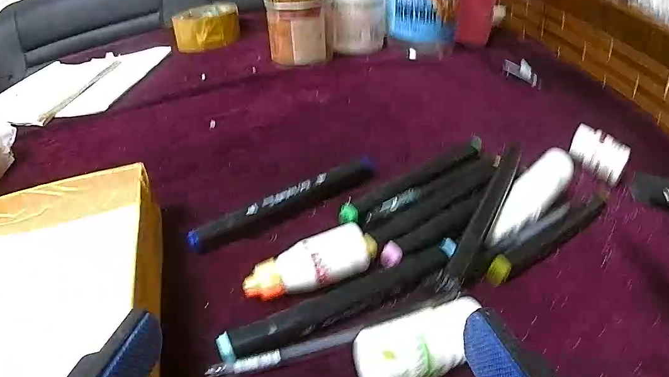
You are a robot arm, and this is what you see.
Edge to edge, the orange-capped white bottle at (311, 271) spans 1.1 inches.
The camera depth at the gold box at (16, 293) is 8.5 inches.
distance from the gold box at (16, 293) to the green label at (412, 353) is roughly 10.3 inches
Measured from the camera, the green label at (412, 353) is 6.3 inches away.
The camera sees the orange-capped white bottle at (311, 271) at a depth of 8.2 inches.
